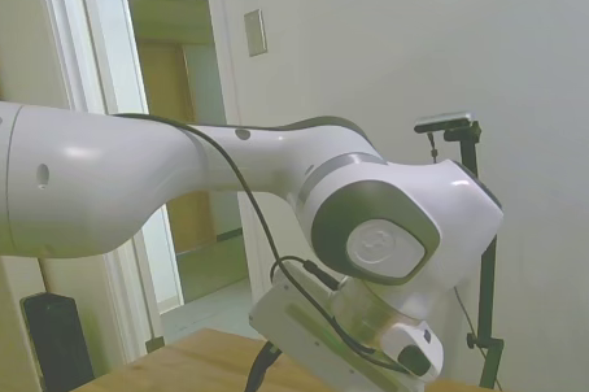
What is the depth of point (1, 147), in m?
0.32
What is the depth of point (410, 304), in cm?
46.5
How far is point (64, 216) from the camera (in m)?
0.34
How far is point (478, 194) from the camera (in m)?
0.42
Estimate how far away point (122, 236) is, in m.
0.38
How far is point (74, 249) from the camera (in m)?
0.36
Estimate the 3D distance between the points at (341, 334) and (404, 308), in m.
0.07
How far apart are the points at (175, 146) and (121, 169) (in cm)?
8.3
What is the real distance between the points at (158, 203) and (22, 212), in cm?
11.2
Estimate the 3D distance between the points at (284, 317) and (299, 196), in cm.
14.6
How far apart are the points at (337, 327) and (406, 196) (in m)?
0.16
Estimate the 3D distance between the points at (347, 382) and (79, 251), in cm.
29.7
